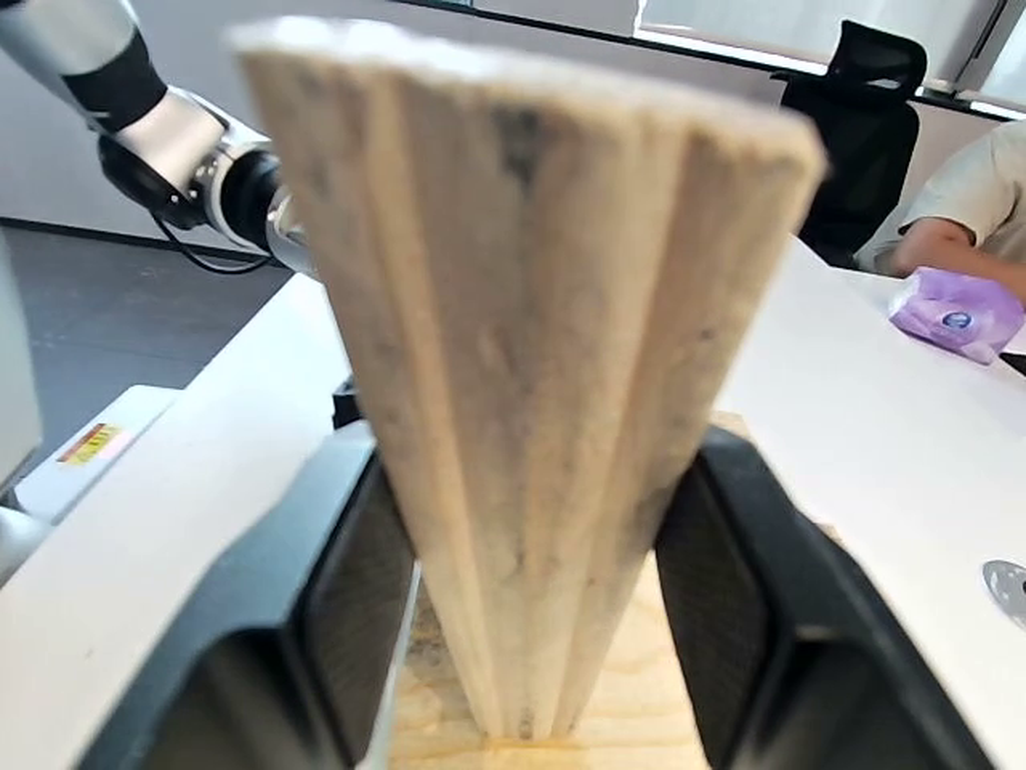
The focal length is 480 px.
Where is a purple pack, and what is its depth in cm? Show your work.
Position in the image: (967, 313)
Opposite edges: (943, 346), (972, 276)
Apparent size = √((972 − 943)² + (346 − 276)²) = 76 px
Physical size ≈ 8.8 cm
Depth = focal length × physical size / apparent size = 480 × 8.8 / 76 = 55.6 cm
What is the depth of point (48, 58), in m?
0.239
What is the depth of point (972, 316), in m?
0.552
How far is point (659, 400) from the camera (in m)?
0.061
